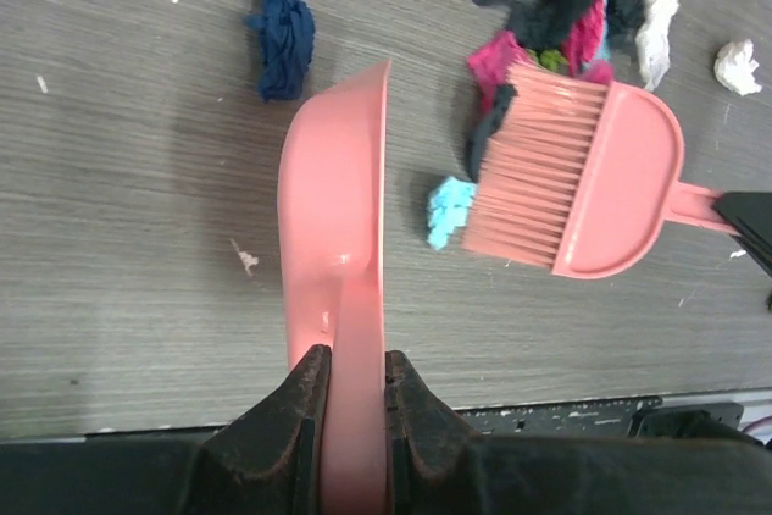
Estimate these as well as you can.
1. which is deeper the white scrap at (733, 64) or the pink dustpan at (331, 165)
the white scrap
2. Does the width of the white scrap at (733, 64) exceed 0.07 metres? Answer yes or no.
no
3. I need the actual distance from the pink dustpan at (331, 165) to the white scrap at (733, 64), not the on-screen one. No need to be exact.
16 inches
